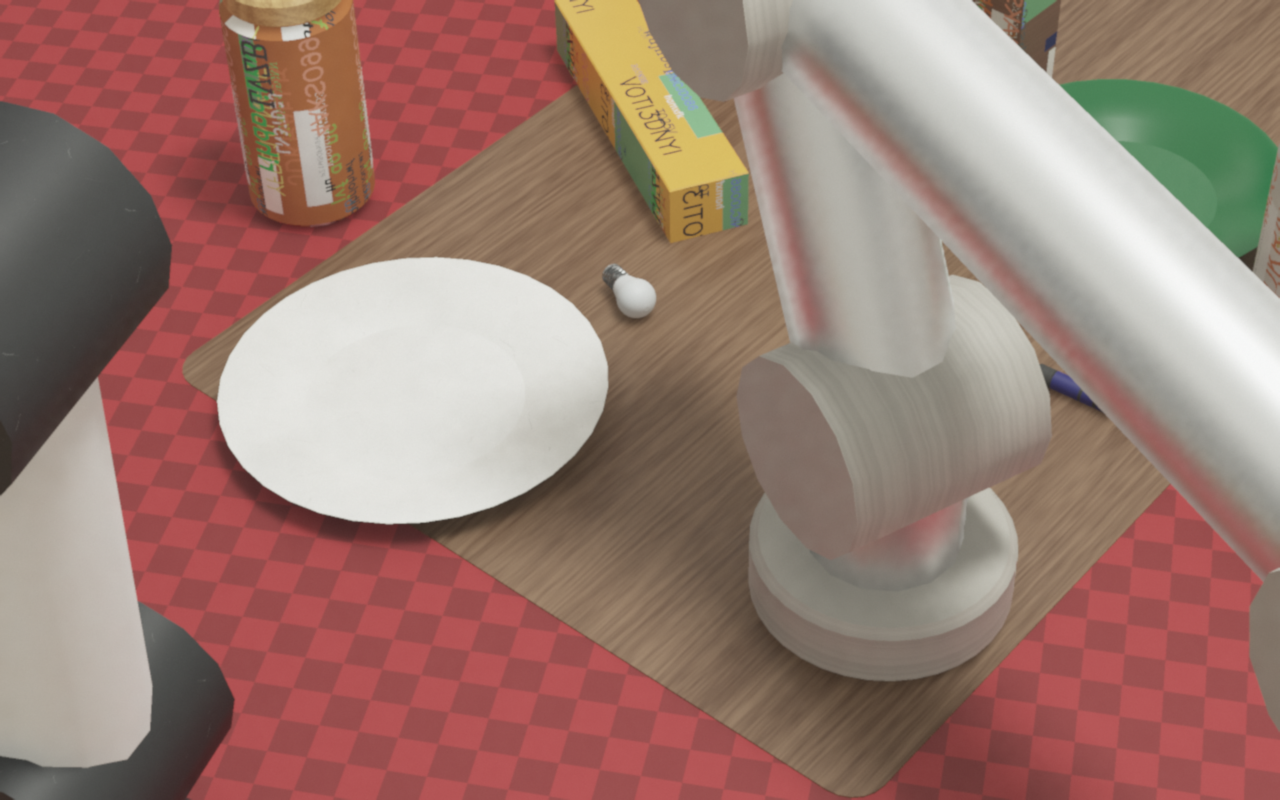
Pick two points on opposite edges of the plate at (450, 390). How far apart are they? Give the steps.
Actual size: about 19.4 cm
Edge pixels: (219, 390), (606, 390)
Apparent size = 606 - 219 = 387 px
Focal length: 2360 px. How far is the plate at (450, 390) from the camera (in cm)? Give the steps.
Distance from the camera = focal length * actual size / apparent size = 2360 * 19.4 / 387 = 118.3 cm
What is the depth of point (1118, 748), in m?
1.025
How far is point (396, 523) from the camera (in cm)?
113.3
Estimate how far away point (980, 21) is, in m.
0.883
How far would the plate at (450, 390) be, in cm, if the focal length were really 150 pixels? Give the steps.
Distance from the camera = focal length * actual size / apparent size = 150 * 19.4 / 387 = 7.5 cm
